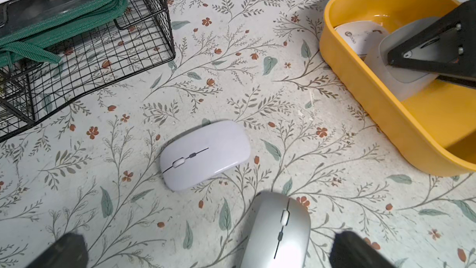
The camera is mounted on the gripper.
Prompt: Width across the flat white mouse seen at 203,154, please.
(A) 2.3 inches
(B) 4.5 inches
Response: A

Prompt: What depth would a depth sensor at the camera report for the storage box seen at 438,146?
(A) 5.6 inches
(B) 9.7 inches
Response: B

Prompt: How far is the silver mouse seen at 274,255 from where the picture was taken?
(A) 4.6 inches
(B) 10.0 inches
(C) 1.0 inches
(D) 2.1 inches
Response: B

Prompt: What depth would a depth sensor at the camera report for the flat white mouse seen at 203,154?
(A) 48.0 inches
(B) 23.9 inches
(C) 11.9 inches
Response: C

